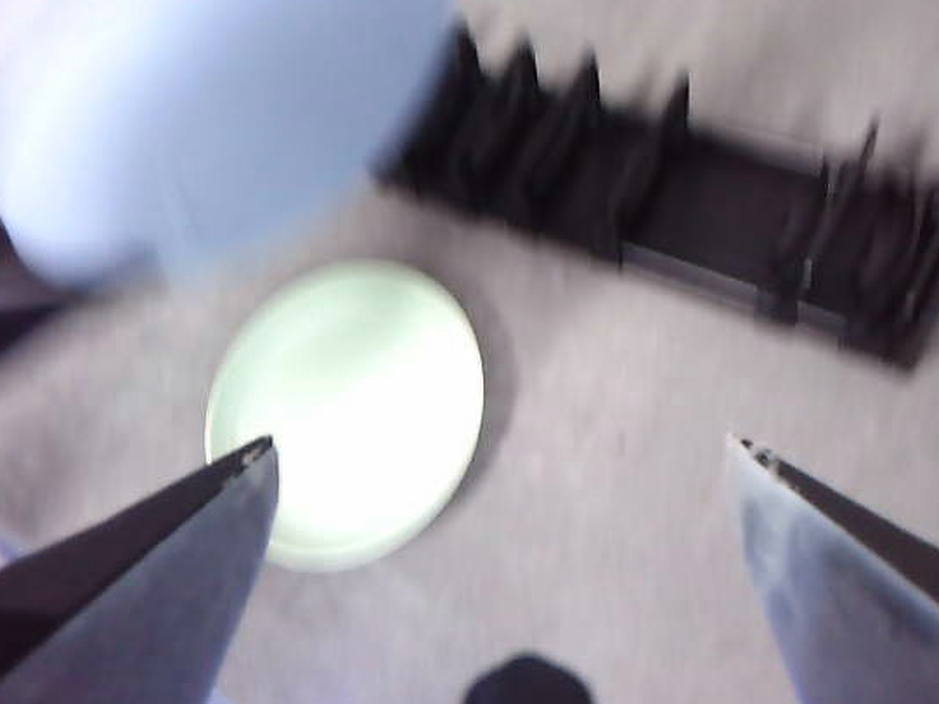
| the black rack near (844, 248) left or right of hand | right |
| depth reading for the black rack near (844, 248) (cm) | 47.4 |
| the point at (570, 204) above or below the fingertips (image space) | above |
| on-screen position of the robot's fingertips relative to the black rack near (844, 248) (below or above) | below |
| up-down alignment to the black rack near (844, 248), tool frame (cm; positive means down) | 6.7 |
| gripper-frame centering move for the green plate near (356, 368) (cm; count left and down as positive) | 11.3, 16.7 |
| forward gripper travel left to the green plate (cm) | 38.2 |
